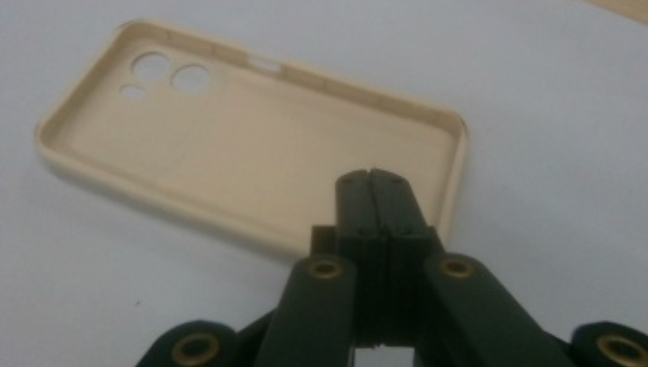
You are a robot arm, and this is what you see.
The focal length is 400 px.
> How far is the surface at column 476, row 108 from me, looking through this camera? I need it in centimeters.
It's 18.3 centimeters away.
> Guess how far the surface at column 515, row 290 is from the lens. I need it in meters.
Roughly 0.145 meters.
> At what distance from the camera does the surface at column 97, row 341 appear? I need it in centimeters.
It's 13.8 centimeters away.
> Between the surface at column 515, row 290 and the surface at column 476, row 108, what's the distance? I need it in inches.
~3.2 inches
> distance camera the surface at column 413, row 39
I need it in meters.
Estimated at 0.202 meters.
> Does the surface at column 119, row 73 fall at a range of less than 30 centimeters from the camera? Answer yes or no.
Yes
